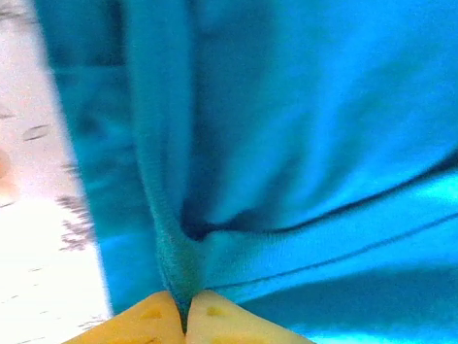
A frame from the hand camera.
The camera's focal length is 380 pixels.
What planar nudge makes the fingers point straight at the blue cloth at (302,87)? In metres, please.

right by 0.033 and up by 0.047

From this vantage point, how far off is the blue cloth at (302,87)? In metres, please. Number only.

0.108

